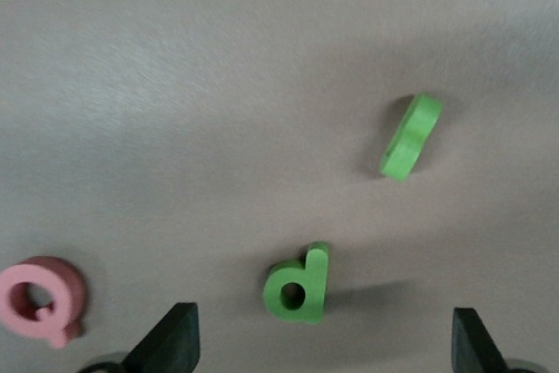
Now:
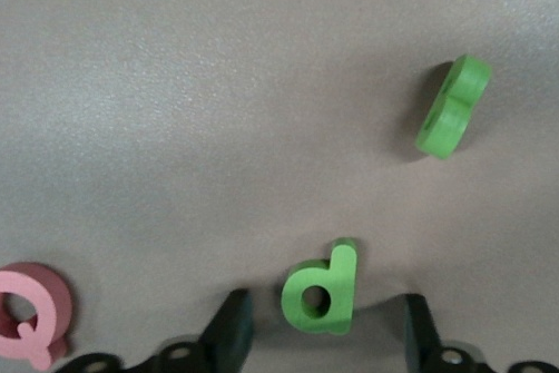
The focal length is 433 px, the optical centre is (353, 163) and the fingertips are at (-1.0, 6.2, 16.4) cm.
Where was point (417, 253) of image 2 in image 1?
[381, 256]
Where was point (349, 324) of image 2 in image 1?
[321, 315]
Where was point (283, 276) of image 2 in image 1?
[266, 273]
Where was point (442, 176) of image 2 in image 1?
[402, 192]
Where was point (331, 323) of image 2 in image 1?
[306, 314]
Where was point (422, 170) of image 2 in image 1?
[385, 186]
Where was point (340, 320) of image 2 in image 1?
[313, 312]
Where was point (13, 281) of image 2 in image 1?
[33, 272]
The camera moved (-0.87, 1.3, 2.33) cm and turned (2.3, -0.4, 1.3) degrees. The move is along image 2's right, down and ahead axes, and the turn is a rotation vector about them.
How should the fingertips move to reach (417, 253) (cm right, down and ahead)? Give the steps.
In image 1: (381, 256)
Lens distortion: small
Without the rotation = (381, 256) rotated by (-2.3, 0.4, -1.3) degrees = (387, 274)
Shift in x = 387 - 417 = -30 px
Pixels from centre = 387 - 353 = 34 px
Depth = (focal length · move right - pixels from centre · move ahead) / shift = (433 · (-0.87) - 34 · 2.33) / (-30) = (-376.71 - 79.22) / (-30) = -455.93 / (-30) = 15.2 cm
Right of the camera = (x - centre x) · depth / focal length = (417 - 353) · 15.2 / 433 = 2.2 cm
Down from the camera = (y - centre y) · depth / focal length = (253 - 163) · 15.2 / 433 = 3.2 cm
From the fingertips = (right, down, depth) - fingertips = (2.2, 3.2, 15.2) - (-1.0, 6.2, 16.4) = (3.2, -3.0, -1.2) cm
Between the fingers? no
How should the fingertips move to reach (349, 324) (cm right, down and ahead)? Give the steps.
In image 1: (321, 315)
Lens distortion: small
Without the rotation = (321, 315) rotated by (-2.3, 0.4, -1.3) degrees = (327, 335)
Shift in x = 327 - 349 = -22 px
Pixels from centre = 327 - 353 = -26 px
Depth = (focal length · move right - pixels from centre · move ahead) / shift = (433 · (-0.87) - (-26) · 2.33) / (-22) = (-376.71 - (-60.58)) / (-22) = -316.13 / (-22) = 14.4 cm
Right of the camera = (x - centre x) · depth / focal length = (349 - 353) · 14.4 / 433 = -0.1 cm
Down from the camera = (y - centre y) · depth / focal length = (324 - 163) · 14.4 / 433 = 5.4 cm
From the fingertips = (right, down, depth) - fingertips = (-0.1, 5.4, 14.4) - (-1.0, 6.2, 16.4) = (0.9, -0.8, -2.0) cm
Between the fingers? maybe
